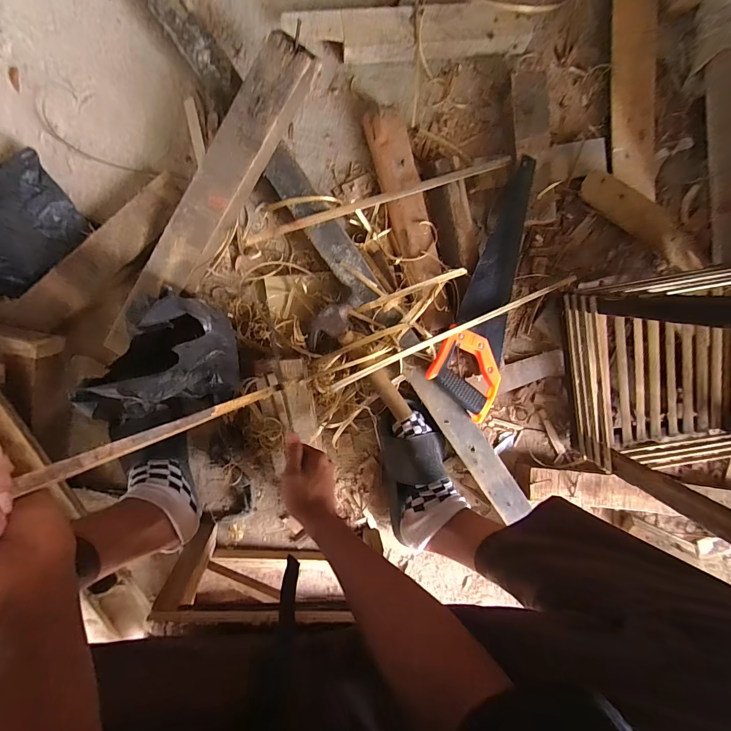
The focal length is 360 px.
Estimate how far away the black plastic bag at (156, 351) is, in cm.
49.1
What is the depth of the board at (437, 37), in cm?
59.2
